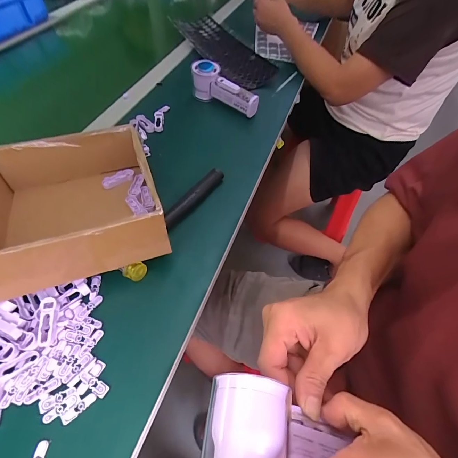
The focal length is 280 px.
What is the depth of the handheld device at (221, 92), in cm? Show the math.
Edge pixels: (191, 73), (259, 99)
Actual size ≈ 15.0 cm
Size in pixels = √((259 - 191)² + (99 - 73)²) = 73 px
Distance = focal length × actual size / size in pixels = 280 × 15.0 / 73 = 57.5 cm
